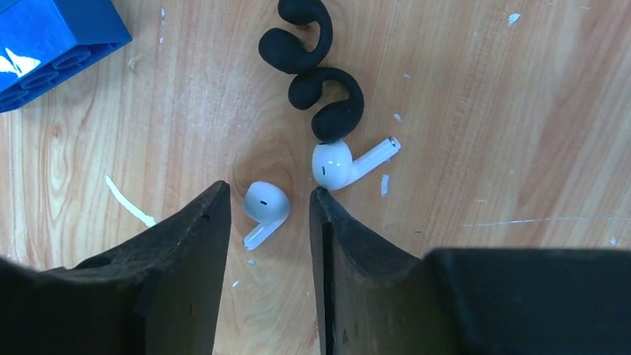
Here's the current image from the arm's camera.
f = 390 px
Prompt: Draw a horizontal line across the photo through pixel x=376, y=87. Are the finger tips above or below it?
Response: Below.

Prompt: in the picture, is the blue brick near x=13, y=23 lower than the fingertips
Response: No.

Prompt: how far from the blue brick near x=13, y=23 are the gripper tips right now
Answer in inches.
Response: About 3.9in.

